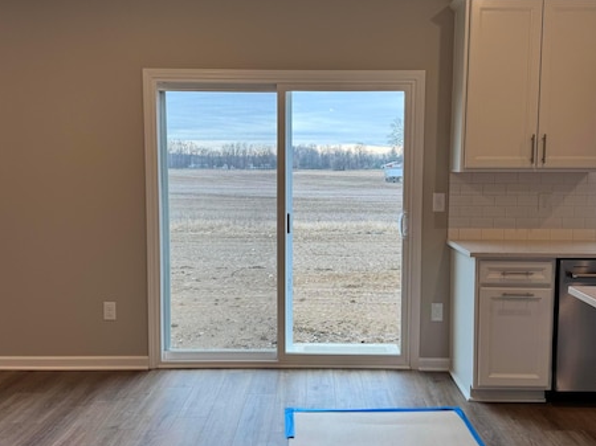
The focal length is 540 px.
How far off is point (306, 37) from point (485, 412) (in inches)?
97.7

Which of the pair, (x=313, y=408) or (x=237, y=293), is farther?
(x=237, y=293)

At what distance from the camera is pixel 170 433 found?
2.78 m

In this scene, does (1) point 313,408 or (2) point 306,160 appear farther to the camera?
(2) point 306,160

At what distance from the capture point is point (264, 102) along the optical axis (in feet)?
11.7

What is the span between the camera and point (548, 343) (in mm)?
3029

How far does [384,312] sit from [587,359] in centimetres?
124

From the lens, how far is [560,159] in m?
3.15

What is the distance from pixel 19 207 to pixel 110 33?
1.28 metres

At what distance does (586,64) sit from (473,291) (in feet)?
4.79

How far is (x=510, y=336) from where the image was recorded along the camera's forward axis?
3.05m

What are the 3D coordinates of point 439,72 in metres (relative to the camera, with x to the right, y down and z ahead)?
(0.90, -0.96, 3.44)

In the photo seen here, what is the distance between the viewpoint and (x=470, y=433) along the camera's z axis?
8.95 feet

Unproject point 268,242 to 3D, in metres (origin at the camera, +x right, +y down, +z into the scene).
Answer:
(-0.20, 0.13, 3.68)

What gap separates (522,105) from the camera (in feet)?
10.2

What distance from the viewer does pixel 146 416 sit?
2.98m

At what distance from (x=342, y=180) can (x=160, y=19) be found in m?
1.55

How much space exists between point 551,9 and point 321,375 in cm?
259

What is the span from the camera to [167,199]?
144 inches

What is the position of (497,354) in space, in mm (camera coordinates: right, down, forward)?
(1134, 745, 3071)

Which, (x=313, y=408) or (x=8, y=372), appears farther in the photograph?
(x=8, y=372)
